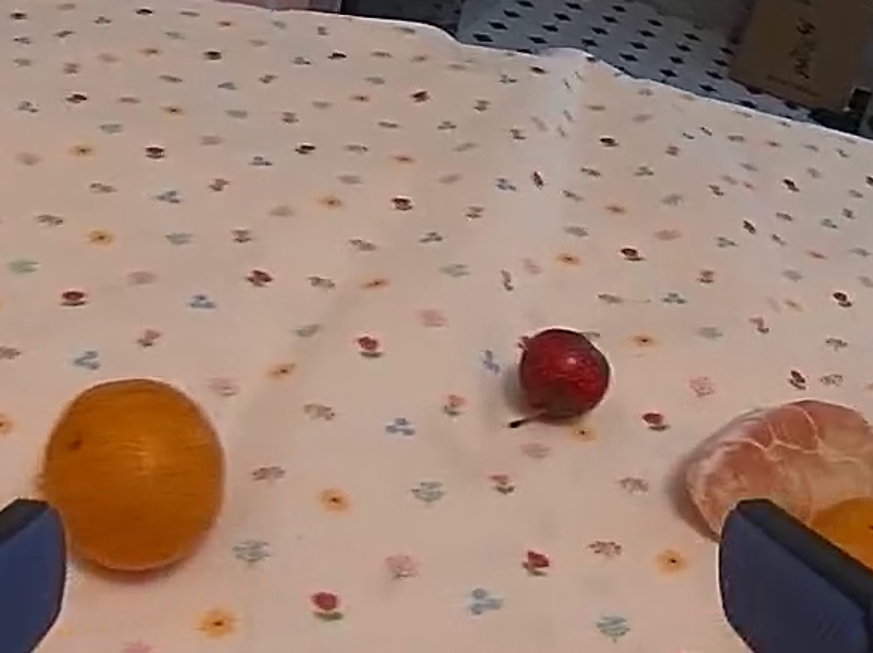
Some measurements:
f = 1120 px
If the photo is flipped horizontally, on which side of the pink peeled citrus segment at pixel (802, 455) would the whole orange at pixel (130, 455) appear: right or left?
right

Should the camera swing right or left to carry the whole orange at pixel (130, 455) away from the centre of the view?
right

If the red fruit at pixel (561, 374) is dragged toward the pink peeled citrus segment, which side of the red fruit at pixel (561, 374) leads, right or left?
right

